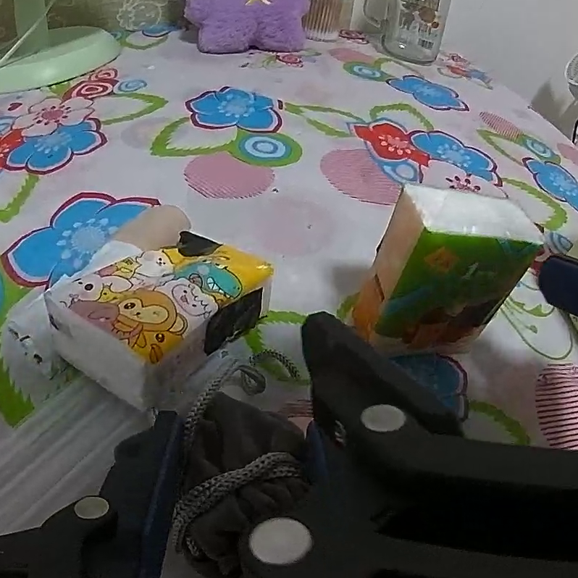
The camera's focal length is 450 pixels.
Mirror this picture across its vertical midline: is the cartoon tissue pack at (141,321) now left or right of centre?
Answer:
right
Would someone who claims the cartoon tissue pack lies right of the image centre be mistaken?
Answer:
yes
